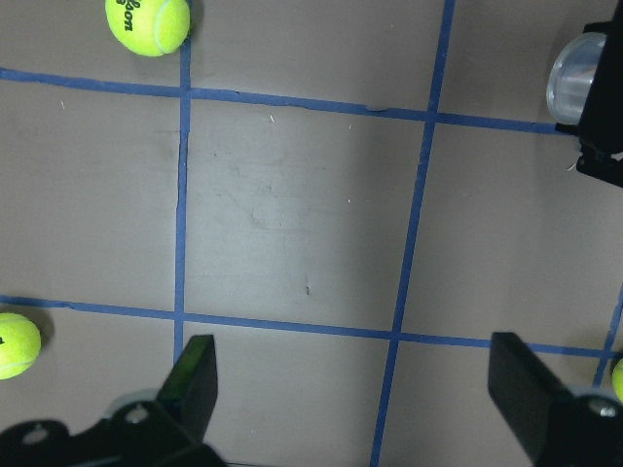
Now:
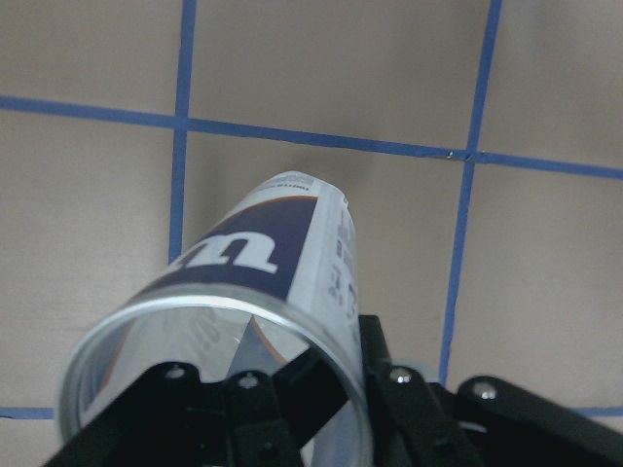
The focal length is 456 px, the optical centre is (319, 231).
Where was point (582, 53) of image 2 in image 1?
out of view
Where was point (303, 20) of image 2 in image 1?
out of view
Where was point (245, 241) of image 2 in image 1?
out of view
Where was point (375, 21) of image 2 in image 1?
out of view
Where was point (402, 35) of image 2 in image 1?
out of view
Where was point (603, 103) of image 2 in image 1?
out of view
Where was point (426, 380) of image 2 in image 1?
on the gripper
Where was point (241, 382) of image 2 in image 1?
on the gripper
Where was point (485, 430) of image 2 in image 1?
on the gripper
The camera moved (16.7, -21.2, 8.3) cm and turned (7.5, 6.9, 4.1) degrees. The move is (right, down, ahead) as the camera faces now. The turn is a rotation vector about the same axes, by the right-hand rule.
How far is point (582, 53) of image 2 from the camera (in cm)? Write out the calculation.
In image 1: out of view, so can't triangulate
Depth ~ 38.3 cm
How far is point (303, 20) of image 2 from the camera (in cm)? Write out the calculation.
In image 1: out of view, so can't triangulate
Depth ~ 35.0 cm
